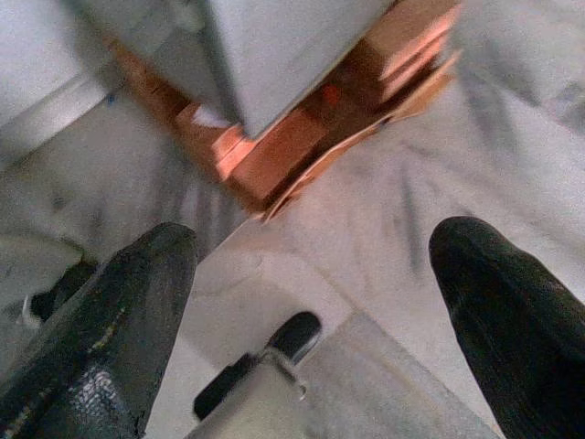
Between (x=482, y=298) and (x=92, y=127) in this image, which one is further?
(x=92, y=127)

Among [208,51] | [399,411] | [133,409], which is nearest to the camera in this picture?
[133,409]

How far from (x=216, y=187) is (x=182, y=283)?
2.406ft

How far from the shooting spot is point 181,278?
9.1cm

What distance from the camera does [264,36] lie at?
17.90 inches

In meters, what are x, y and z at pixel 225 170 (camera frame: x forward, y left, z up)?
(0.724, 0.129, 0.089)

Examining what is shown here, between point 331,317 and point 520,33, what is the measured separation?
83.8 centimetres

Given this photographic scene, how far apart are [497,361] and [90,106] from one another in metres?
1.027

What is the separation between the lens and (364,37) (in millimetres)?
683

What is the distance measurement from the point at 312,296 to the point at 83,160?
0.620 meters

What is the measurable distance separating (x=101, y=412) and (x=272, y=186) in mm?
675

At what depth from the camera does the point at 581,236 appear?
747 mm

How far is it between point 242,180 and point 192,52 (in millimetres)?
308

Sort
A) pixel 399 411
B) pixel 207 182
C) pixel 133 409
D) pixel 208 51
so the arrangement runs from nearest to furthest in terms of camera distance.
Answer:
pixel 133 409
pixel 208 51
pixel 399 411
pixel 207 182

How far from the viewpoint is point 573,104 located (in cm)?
85.0

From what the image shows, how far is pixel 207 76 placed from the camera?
1.607 ft

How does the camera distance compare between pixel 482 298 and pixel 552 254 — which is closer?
pixel 482 298

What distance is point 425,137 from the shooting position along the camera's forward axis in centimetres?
82.6

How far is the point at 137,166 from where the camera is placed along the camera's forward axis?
851mm

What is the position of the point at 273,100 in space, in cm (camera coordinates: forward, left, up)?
(57.0, 2.7, 17.8)

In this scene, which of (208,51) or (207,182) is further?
(207,182)

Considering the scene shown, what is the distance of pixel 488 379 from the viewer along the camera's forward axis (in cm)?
7.6

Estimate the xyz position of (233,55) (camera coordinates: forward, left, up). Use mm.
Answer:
(434, 68, 188)
